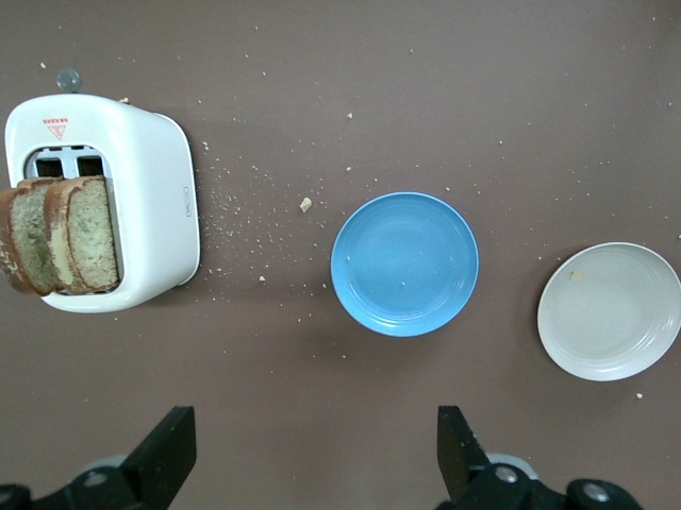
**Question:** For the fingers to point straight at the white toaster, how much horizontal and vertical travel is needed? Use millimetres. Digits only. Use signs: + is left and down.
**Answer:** +258, -162

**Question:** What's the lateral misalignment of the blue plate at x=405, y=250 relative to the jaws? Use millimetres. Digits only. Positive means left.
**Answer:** -94

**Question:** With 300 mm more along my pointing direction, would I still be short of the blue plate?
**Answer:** Yes.

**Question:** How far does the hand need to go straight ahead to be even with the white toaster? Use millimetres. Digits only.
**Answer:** 248

